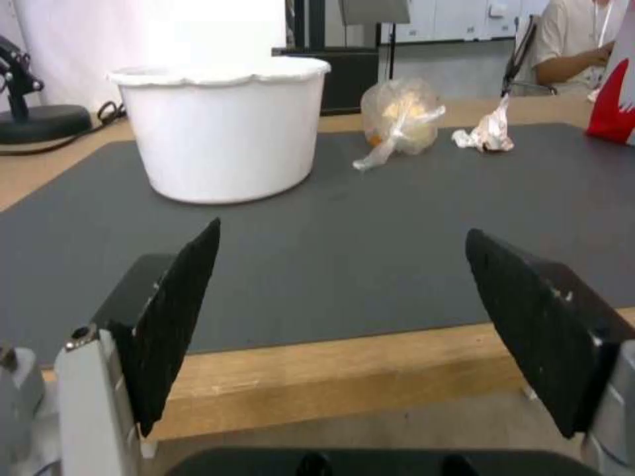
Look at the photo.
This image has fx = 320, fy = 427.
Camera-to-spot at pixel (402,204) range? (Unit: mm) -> approx. 309 millimetres
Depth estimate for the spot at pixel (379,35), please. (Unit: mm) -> approx. 2527 millimetres
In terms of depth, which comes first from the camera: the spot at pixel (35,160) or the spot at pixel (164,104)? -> the spot at pixel (164,104)
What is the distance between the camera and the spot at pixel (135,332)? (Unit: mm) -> approx. 76 millimetres
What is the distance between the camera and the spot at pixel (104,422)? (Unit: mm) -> approx. 59 millimetres
